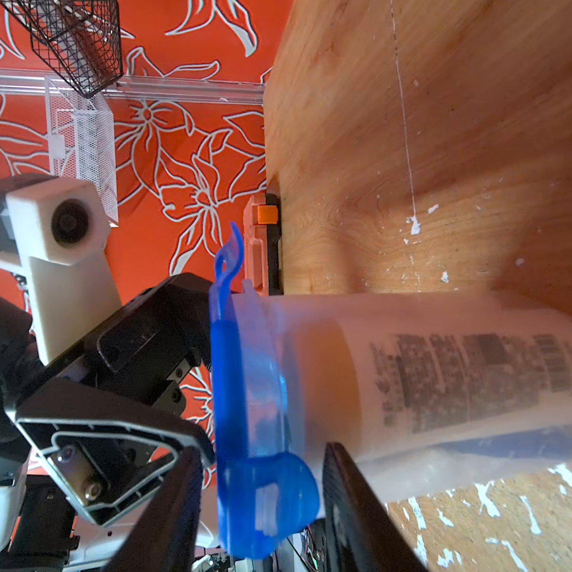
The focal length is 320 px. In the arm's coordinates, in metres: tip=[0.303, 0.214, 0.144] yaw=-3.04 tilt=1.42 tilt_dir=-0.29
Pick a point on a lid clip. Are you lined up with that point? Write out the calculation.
Lid clip: pixel (262, 499)
Going straight down, the gripper lands at: (424, 446)
Error right in the image ≈ 0.006 m (measured in the arm's xy plane; from this camera angle, the point appears left of the landing spot)
Error up in the image ≈ -0.006 m
Image right, in the arm's axes = (cos(yaw), sin(yaw)) = (cos(-3.04), sin(-3.04)) = (-0.995, -0.101)
Image up, in the arm's axes = (-sin(yaw), cos(yaw)) = (0.101, -0.995)
Move = error right · image right + error up · image up = 0.006 · (-0.995, -0.101) + (-0.006) · (0.101, -0.995) = (-0.007, 0.005) m
Target = tip + move = (0.303, 0.214) + (-0.007, 0.005) = (0.296, 0.219) m
Distance to move = √((-0.007)² + 0.005²) = 0.009 m
Lined up (within 0.02 m)? 0.009 < 0.02, so yes
